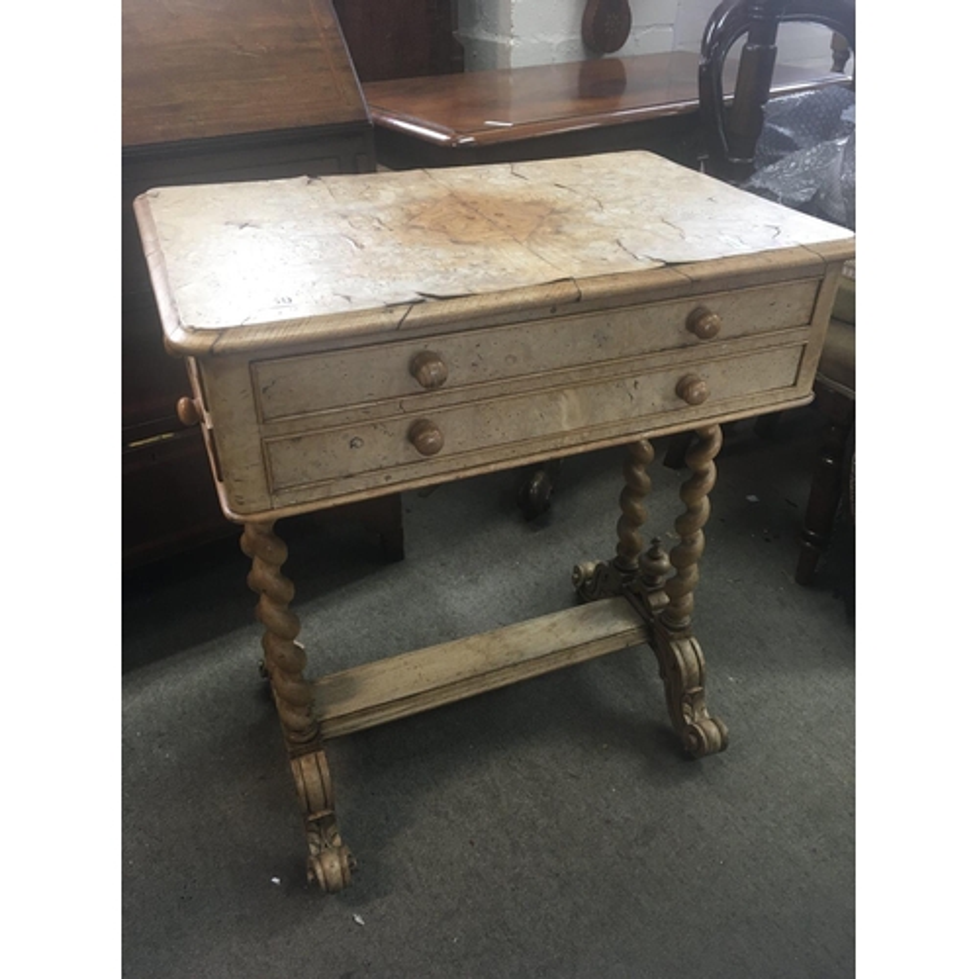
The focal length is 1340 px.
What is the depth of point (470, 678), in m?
1.668
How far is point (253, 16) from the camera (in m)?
1.759
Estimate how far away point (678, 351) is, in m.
1.405
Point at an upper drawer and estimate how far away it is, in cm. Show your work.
Position in the image: (517, 351)
Edge pixels: (255, 394), (815, 296)
Apparent size = √((815 − 255)² + (394 − 296)²) = 569 px
Actual size ≈ 56.0 cm
Distance from the camera = focal length × actual size ÷ apparent size = 1340 × 56.0 ÷ 569 = 131.9 cm
